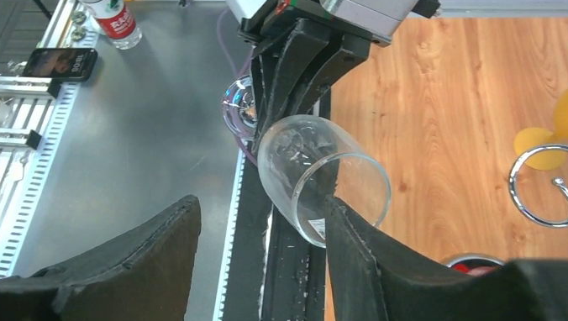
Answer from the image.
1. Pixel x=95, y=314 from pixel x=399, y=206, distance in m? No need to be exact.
0.54 m
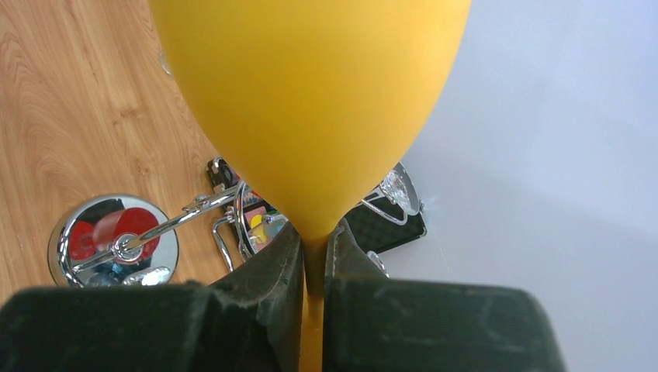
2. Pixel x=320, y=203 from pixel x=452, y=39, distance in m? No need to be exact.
0.05 m
